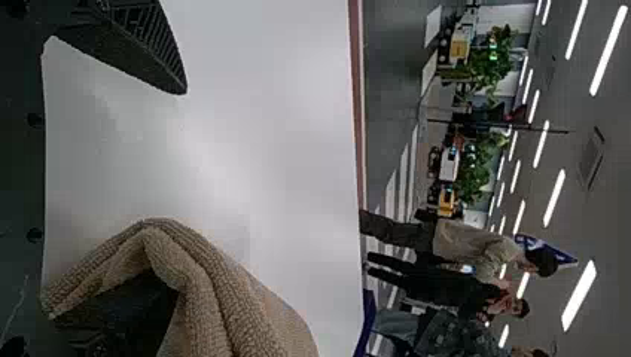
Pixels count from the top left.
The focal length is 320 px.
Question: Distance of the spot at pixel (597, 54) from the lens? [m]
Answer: Depth: 4.95 meters.

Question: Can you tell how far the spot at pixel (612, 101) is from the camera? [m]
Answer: 4.22 meters or so.

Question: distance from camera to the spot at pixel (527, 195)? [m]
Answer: The depth is 7.01 meters.

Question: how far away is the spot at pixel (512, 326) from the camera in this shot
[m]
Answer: Roughly 6.75 meters.

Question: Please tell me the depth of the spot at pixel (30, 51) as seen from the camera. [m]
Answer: Depth: 0.08 meters.

